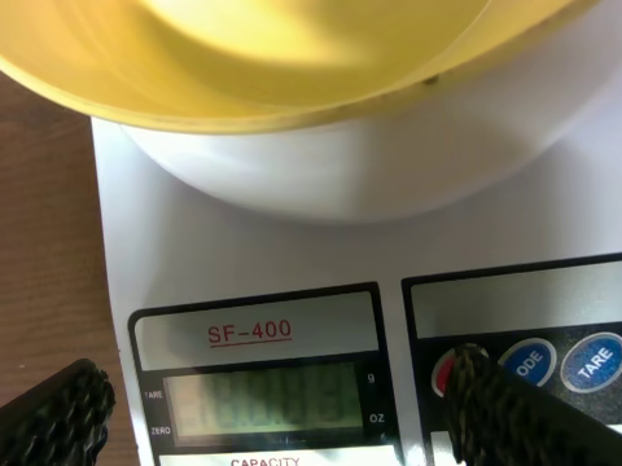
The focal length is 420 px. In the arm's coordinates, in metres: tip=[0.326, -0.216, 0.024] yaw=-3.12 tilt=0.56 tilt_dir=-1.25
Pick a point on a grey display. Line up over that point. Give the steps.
Grey display: at (267, 398)
Spot straight below the gripper: (282, 368)
Error right in the image ≈ -0.004 m
Error up in the image ≈ -0.009 m
Image right, in the arm's axes = (cos(yaw), sin(yaw)) = (cos(-3.12), sin(-3.12)) = (-1.000, -0.022)
Image up, in the arm's axes = (-sin(yaw), cos(yaw)) = (0.022, -1.000)
Move = error right * image right + error up * image up = -0.004 * (-1.000, -0.022) + (-0.009) * (0.022, -1.000) = (0.004, 0.009) m
New position = tip + move = (0.326, -0.216) + (0.004, 0.009) = (0.330, -0.207) m
Distance to move = sqrt(0.004^2 + 0.009^2) = 0.010 m
Already lined up (within 0.02 m)? 0.010 < 0.02, so yes
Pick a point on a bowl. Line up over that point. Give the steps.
Bowl: at (209, 65)
Spot straight below the gripper: (282, 368)
Error right in the image ≈ -0.013 m
Error up in the image ≈ 0.071 m
Image right, in the arm's axes = (cos(yaw), sin(yaw)) = (cos(-3.12), sin(-3.12)) = (-1.000, -0.022)
Image up, in the arm's axes = (-sin(yaw), cos(yaw)) = (0.022, -1.000)
Move = error right * image right + error up * image up = -0.013 * (-1.000, -0.022) + 0.071 * (0.022, -1.000) = (0.015, -0.071) m
New position = tip + move = (0.326, -0.216) + (0.015, -0.071) = (0.341, -0.287) m
Distance to move = sqrt(0.015^2 + (-0.071)^2) = 0.073 m
Already lined up (within 0.02 m)? 0.073 >= 0.02, so no
